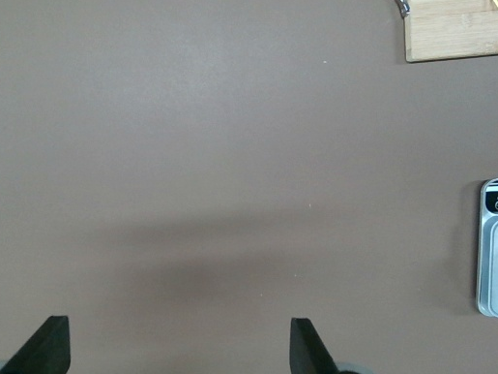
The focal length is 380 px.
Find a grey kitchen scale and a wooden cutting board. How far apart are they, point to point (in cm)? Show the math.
Grey kitchen scale: at (495, 209), depth: about 52.1 cm
Wooden cutting board: at (454, 20), depth: about 50.3 cm
Gap across the image: about 26.6 cm
Depth gap = 52.1 - 50.3 = 1.8 cm
Total distance = sqrt(gap across the image^2 + depth gap^2) = sqrt(26.6^2 + 1.8^2) = 26.7 cm
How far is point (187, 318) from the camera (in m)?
0.563
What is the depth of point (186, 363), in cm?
57.2
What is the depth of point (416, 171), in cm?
53.4
